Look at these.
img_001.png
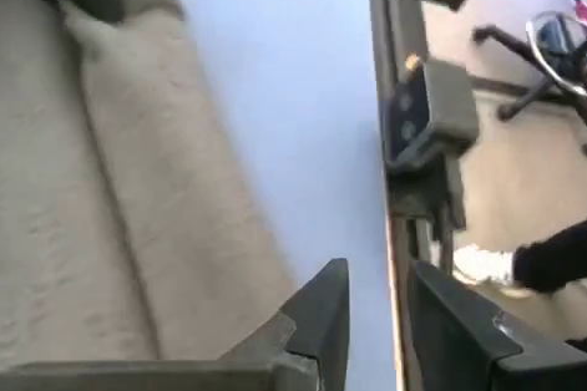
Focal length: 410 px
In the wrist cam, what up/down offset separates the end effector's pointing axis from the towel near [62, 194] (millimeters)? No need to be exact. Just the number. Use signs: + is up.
6

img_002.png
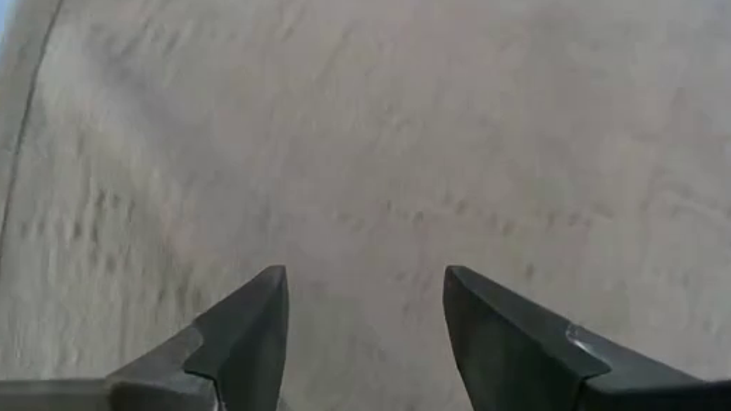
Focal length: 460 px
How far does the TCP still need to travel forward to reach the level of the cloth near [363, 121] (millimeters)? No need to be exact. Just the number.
65

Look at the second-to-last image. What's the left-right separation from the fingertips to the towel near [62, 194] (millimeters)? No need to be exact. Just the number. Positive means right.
-123

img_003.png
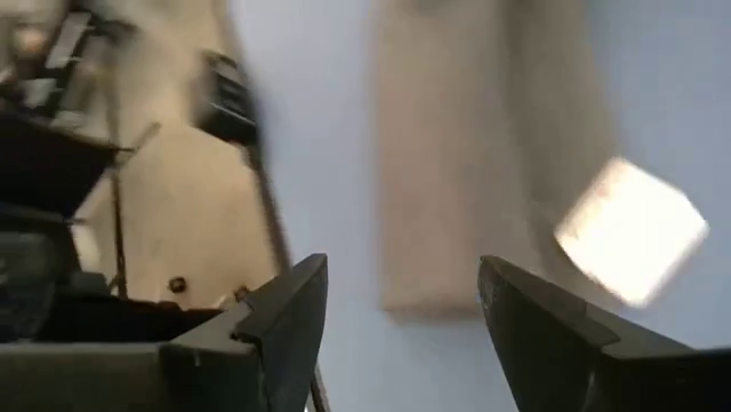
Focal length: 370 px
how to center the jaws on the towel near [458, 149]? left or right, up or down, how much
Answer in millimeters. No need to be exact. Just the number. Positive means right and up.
[43, 11]

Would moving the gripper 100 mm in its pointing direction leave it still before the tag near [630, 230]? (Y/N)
N

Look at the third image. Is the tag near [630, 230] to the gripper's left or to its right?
right

